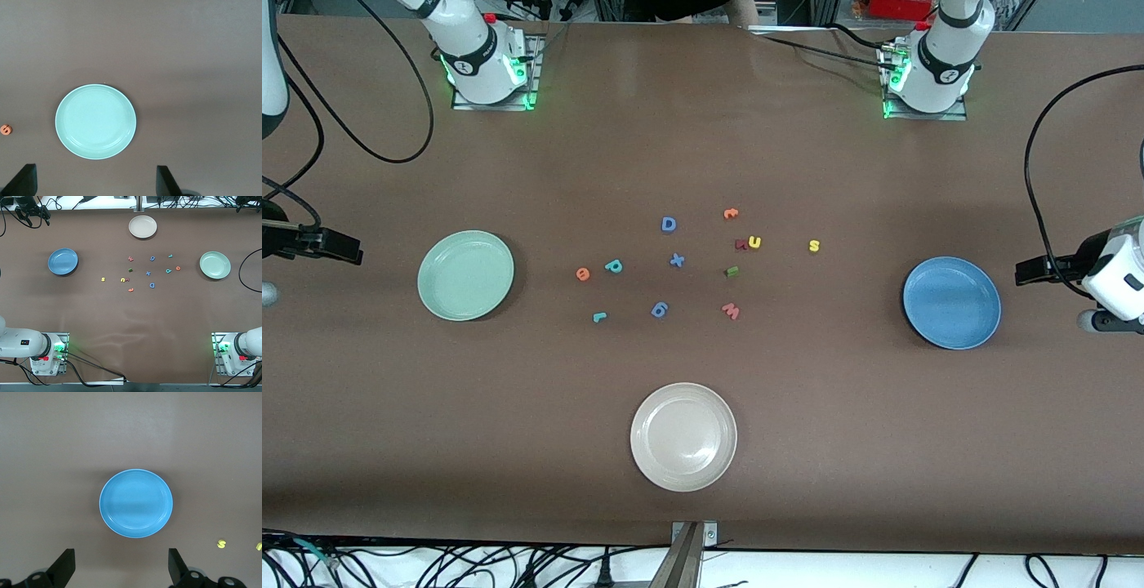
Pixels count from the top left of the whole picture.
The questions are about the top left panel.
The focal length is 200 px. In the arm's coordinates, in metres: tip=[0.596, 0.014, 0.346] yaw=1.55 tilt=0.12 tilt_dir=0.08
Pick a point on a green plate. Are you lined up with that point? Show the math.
Green plate: at (95, 121)
Spot straight below the gripper: (104, 88)
Gap right in the image ≈ -0.023 m
Gap up in the image ≈ -0.085 m
Image right, in the arm's axes = (cos(yaw), sin(yaw)) = (cos(1.55), sin(1.55)) = (0.021, 1.000)
Image up, in the arm's axes = (-sin(yaw), cos(yaw)) = (-1.000, 0.021)
Move = gap right × image right + gap up × image up = -0.023 × (0.021, 1.000) + (-0.085) × (-1.000, 0.021) = (0.085, -0.025) m
New position = tip + move = (0.596, 0.014) + (0.085, -0.025) = (0.681, -0.011) m
Distance to move = √(0.085² + (-0.025)²) = 0.089 m
Lined up (within 0.02 m)? 0.089 ≥ 0.02, so no
